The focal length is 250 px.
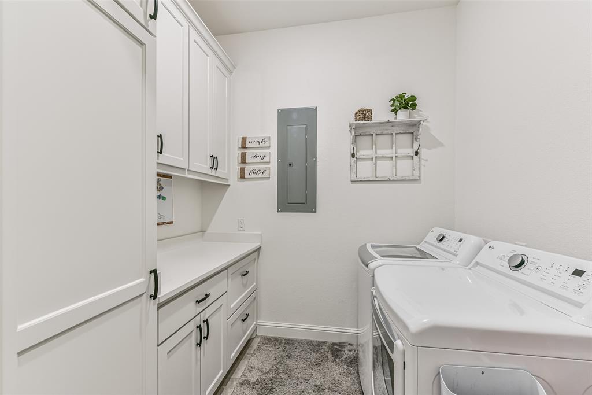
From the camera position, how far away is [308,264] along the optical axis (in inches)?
87.0

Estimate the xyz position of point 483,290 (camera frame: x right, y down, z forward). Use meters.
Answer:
(0.71, 0.35, 0.95)

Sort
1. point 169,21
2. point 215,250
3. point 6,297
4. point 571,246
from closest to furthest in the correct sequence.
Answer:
point 6,297 → point 571,246 → point 169,21 → point 215,250

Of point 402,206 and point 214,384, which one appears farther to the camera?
point 402,206

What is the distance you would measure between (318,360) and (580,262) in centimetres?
167

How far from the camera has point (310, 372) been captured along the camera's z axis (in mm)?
1777

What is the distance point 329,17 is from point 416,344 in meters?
2.40

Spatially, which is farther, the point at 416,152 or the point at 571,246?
the point at 416,152

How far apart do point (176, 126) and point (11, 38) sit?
971 millimetres

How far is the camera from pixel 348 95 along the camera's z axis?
7.04ft

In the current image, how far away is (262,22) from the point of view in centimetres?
218

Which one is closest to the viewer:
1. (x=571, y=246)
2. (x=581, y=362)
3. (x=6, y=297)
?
(x=6, y=297)

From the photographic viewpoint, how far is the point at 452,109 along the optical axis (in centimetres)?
200

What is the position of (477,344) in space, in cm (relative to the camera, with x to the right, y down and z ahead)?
(50, 40, 69)

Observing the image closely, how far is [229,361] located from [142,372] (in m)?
0.86

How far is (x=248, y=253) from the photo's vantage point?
195 centimetres

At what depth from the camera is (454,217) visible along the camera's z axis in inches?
78.8

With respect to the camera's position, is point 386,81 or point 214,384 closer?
point 214,384

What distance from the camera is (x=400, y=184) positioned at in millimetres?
2070

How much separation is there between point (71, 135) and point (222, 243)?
168 centimetres

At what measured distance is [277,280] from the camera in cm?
226

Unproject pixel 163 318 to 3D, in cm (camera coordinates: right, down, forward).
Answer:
(-56, 52, 107)

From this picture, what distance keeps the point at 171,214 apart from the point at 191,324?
0.98 metres
